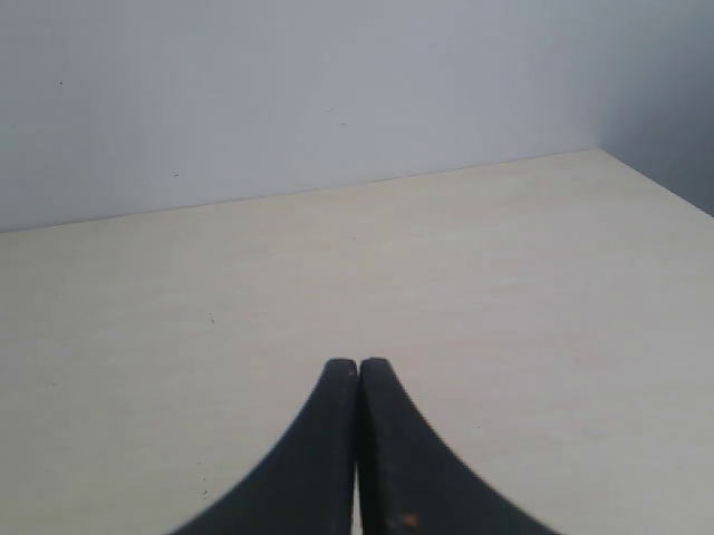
So how far away from us is the spot at pixel x=105, y=368 in this picture?
Answer:
16.6 in.
Between the spot at pixel x=425, y=404 and the spot at pixel x=202, y=258, what's closest to the camera?
Answer:
The spot at pixel x=425, y=404.
Tell me which of the spot at pixel x=470, y=437 and the spot at pixel x=60, y=54 is more distant from the lens.
Answer:
The spot at pixel x=60, y=54.
what depth is the spot at pixel x=223, y=133 at
Answer:
24.8 in.
I want to know how far the spot at pixel x=264, y=138 is from the camera.
Answer:
25.2 in.
